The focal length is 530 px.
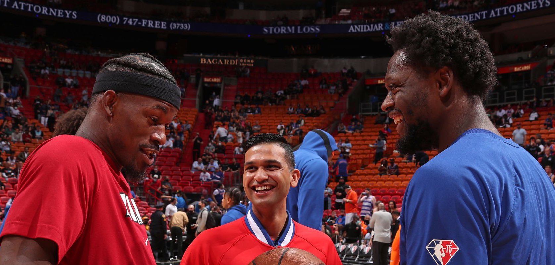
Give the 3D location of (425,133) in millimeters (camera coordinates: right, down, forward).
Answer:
(479, 4, 1727)

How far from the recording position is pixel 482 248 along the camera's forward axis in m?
1.36

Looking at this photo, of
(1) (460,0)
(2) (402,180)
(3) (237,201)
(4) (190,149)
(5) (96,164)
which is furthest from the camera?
(1) (460,0)

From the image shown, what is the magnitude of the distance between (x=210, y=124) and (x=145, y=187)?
8.06 m

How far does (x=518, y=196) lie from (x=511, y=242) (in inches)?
5.1

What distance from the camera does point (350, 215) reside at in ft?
40.5

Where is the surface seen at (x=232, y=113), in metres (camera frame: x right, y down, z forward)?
(-2.13, -0.92, 25.33)

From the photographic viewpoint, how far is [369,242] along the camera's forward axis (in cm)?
1187

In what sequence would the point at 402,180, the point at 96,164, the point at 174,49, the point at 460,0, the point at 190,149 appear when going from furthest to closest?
the point at 174,49 > the point at 460,0 > the point at 190,149 > the point at 402,180 > the point at 96,164

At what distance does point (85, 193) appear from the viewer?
1.60 metres

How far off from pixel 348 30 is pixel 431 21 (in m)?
28.1

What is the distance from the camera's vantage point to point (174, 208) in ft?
43.4

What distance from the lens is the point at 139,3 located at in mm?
31781

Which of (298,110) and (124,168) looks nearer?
(124,168)

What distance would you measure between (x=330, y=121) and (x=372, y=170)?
639cm

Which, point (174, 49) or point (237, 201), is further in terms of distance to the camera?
point (174, 49)

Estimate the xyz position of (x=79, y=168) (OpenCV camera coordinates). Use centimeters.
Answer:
(-58, 10, 157)

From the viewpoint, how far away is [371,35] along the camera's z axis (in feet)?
96.8

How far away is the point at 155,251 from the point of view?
11.6m

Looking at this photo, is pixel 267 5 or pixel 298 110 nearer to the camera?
pixel 298 110

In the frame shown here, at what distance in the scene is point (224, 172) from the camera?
19.2 metres

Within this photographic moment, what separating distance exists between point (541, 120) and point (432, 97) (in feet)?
65.8

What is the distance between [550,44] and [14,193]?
24.2 meters
